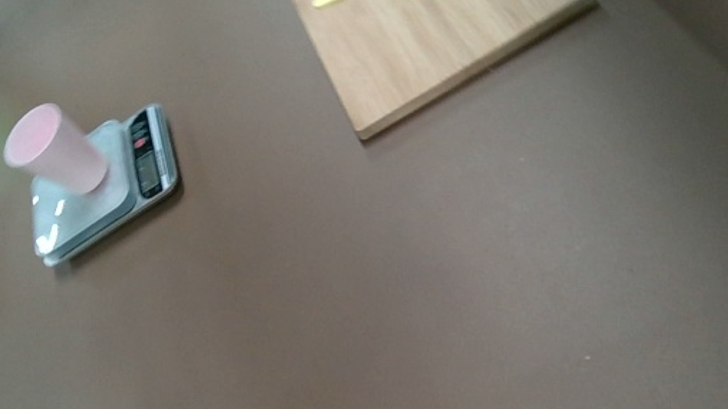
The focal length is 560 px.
If this photo were printed on thin paper, held up to a light and viewed from the back, on which side would the cup be: left or right? Right
Which half of the photo, left or right, would you crop off to get rid of the cup? Left
